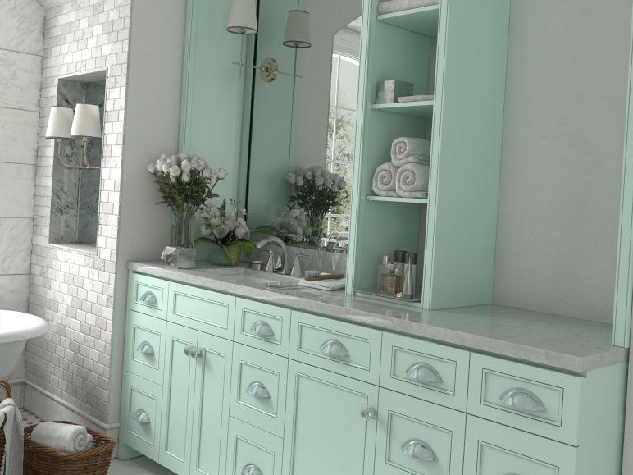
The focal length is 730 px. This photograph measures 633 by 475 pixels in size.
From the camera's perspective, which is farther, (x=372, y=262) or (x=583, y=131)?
(x=372, y=262)

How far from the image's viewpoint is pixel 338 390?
9.72ft

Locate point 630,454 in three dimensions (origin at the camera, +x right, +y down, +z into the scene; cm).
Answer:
(103, 71, 238)

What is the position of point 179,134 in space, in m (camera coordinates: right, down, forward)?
(-0.83, -0.62, 4.39)

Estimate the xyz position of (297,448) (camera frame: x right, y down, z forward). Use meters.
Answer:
(-0.08, 0.90, 3.15)

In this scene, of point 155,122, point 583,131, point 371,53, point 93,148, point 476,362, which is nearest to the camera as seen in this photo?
point 476,362

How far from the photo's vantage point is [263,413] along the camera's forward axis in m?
3.31

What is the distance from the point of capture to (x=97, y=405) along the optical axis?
4323mm

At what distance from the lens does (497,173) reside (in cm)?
321

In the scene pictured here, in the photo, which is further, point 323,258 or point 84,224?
point 84,224

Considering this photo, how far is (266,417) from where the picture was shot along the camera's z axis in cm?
329

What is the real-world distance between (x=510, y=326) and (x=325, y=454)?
0.94 metres

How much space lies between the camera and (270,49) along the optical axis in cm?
444

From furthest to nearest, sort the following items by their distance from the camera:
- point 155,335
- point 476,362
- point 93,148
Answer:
point 93,148, point 155,335, point 476,362

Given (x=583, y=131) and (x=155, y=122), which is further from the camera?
(x=155, y=122)

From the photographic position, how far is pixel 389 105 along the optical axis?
10.5 ft

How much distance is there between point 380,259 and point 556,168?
90cm

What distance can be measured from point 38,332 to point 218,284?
1259 mm

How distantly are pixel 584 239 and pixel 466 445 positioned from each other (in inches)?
39.7

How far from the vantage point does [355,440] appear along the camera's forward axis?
2891mm

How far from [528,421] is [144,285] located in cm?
244

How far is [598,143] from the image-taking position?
114 inches

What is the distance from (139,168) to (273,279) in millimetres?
1031
